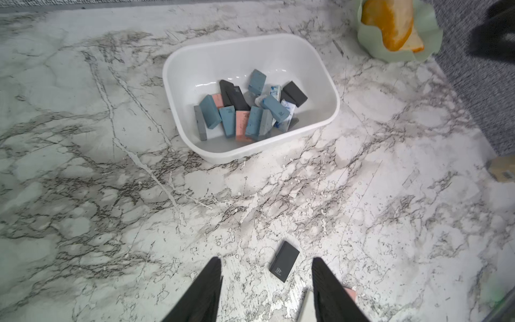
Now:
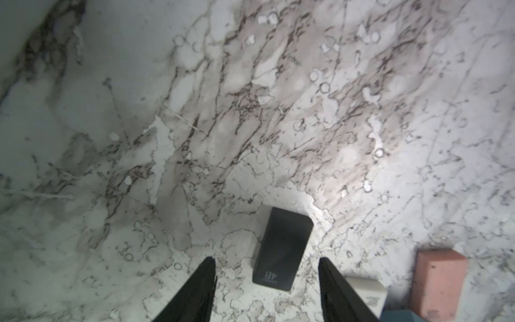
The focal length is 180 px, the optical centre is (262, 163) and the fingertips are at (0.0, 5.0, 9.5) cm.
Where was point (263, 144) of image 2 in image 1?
[287, 215]
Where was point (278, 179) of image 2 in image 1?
[289, 230]
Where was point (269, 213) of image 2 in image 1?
[283, 243]
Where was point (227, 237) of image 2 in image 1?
[263, 248]
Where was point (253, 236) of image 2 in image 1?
[273, 252]
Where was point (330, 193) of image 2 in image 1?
[306, 243]
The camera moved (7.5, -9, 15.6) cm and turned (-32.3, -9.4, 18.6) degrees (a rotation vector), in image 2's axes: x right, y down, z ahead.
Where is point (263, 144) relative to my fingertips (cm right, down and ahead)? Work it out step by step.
Match in image 1: (287, 215)
Lens distortion: small, but non-square pixels can throw off triangulation
Estimated depth ≈ 9.5 cm
Right of the camera = (x - centre x) * depth / focal length = (263 - 262) * 9.5 / 180 = 0.1 cm
Down from the camera = (y - centre y) * depth / focal length = (144 - 163) * 9.5 / 180 = -1.0 cm
From the fingertips = (right, down, depth) - fingertips = (0.1, -1.0, 9.5) - (0.0, 5.0, 9.5) = (0.1, -6.0, 0.0) cm
Would closing now pinch that exact spot? no
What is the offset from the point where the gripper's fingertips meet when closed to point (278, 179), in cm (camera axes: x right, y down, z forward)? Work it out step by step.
Match in image 1: (289, 230)
Lens distortion: small, but non-square pixels can throw off triangulation
Estimated depth ≈ 10.0 cm
Right of the camera = (x - centre x) * depth / focal length = (278 - 262) * 10.0 / 180 = 0.9 cm
Down from the camera = (y - centre y) * depth / focal length = (179 - 163) * 10.0 / 180 = 0.9 cm
From the fingertips = (right, down, depth) - fingertips = (0.9, 0.9, 10.0) - (0.0, 5.0, 9.5) = (0.9, -4.1, 0.5) cm
Would closing now pinch that exact spot? no
